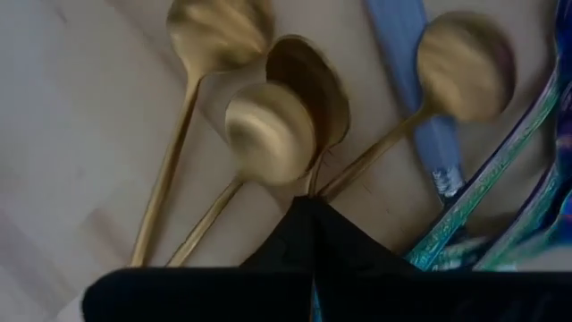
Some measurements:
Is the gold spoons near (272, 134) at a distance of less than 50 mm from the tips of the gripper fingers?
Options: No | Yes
Yes

